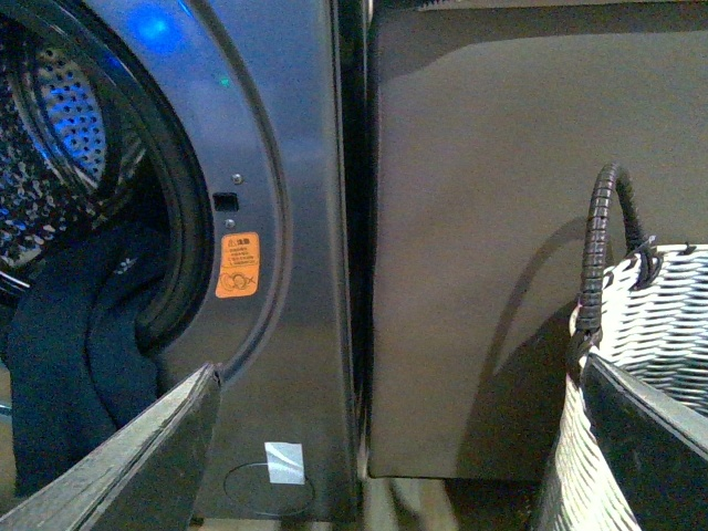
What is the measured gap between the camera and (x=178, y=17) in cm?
25.2

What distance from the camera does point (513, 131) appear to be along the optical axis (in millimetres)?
280

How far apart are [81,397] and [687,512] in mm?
447

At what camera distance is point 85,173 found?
0.803 m

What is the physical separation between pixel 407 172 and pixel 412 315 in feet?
0.409

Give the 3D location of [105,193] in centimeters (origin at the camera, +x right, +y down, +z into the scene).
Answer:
(-46.5, -14.6, 81.8)

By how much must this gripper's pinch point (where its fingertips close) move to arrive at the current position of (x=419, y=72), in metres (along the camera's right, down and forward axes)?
(0.032, -0.144, 0.168)

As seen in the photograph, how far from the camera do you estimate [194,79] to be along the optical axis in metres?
0.269

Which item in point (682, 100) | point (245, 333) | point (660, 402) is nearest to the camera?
point (660, 402)

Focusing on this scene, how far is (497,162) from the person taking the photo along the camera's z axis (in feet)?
0.958

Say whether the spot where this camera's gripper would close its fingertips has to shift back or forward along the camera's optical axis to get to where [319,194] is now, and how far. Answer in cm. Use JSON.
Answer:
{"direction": "forward", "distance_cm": 20.1}

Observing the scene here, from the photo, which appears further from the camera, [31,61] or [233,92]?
[31,61]

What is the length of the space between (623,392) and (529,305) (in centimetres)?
27.6

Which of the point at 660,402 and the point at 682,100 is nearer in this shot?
the point at 660,402

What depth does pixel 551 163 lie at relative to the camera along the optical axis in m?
0.289

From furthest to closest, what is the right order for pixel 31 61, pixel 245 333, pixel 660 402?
1. pixel 31 61
2. pixel 245 333
3. pixel 660 402

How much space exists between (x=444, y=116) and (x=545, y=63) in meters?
0.065

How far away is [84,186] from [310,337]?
0.675 m

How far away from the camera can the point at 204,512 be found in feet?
1.654

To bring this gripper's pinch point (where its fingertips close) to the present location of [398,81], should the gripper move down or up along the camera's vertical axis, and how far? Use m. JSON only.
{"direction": "up", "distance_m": 0.140}

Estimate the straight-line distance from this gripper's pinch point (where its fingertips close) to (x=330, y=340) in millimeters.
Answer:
271

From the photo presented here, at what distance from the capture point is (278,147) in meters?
0.286

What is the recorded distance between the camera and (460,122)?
28.1 centimetres

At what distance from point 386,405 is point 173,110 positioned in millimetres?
315

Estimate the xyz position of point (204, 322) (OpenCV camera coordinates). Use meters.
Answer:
(-0.126, 0.043, 0.368)

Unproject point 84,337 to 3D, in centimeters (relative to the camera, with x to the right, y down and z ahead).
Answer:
(-24.4, 6.1, 39.6)

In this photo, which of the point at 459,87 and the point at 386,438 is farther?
the point at 386,438
